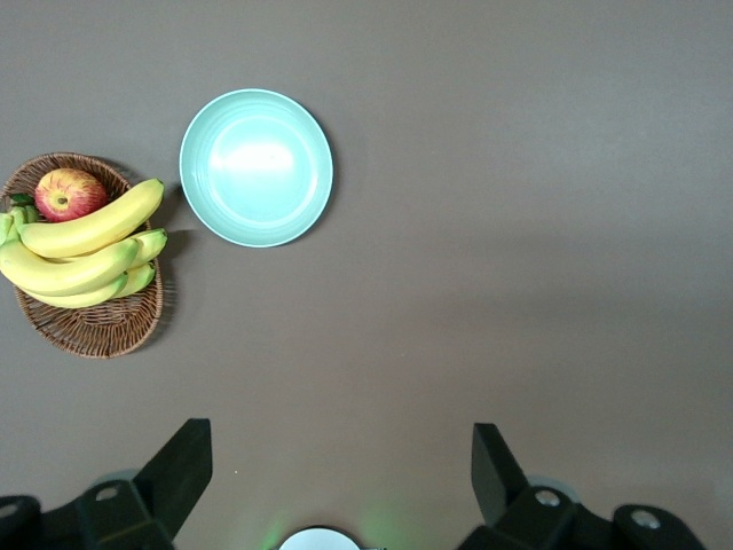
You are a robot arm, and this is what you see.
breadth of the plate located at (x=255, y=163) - 19.7 centimetres
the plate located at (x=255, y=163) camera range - 58.4 centimetres
